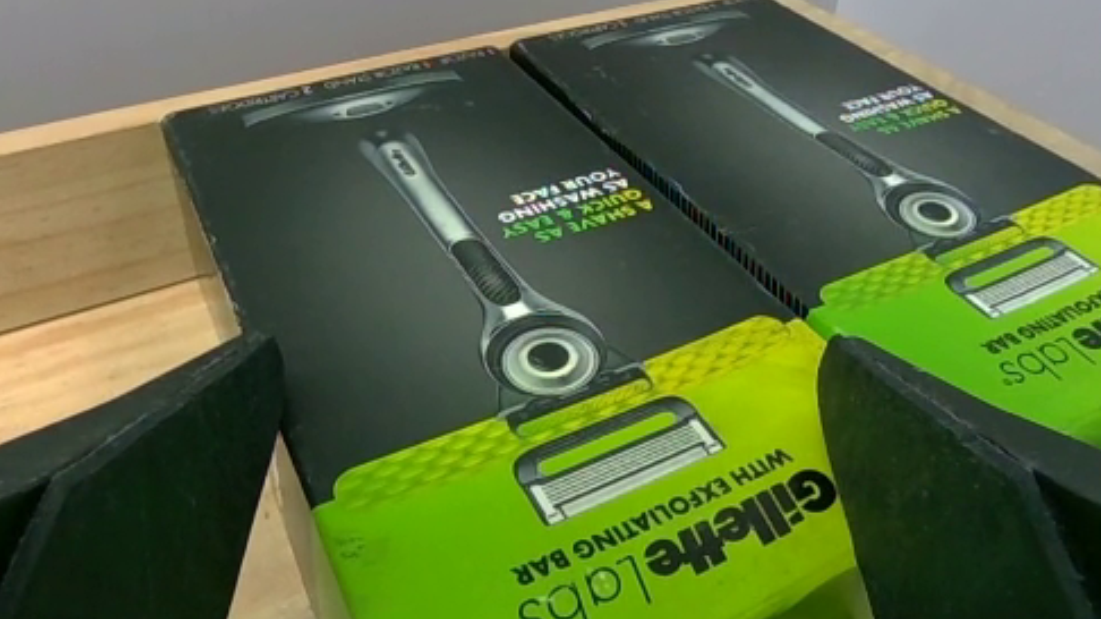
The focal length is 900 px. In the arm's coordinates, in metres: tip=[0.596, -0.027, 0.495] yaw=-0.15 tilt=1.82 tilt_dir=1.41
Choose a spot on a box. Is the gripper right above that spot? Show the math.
Box: pixel (905, 221)
Spot straight below the gripper: (534, 396)
Error right in the picture ≈ 0.083 m
Error up in the picture ≈ 0.054 m
Picture right, in the arm's axes = (cos(yaw), sin(yaw)) = (cos(-0.15), sin(-0.15)) = (0.989, -0.149)
Picture up, in the arm's axes = (-sin(yaw), cos(yaw)) = (0.149, 0.989)
Move = error right * picture right + error up * picture up = 0.083 * (0.989, -0.149) + 0.054 * (0.149, 0.989) = (0.090, 0.041) m
New position = tip + move = (0.596, -0.027) + (0.090, 0.041) = (0.686, 0.014) m
Distance to move = sqrt(0.090^2 + 0.041^2) = 0.099 m
Lined up (within 0.02 m)? 0.099 >= 0.02, so no
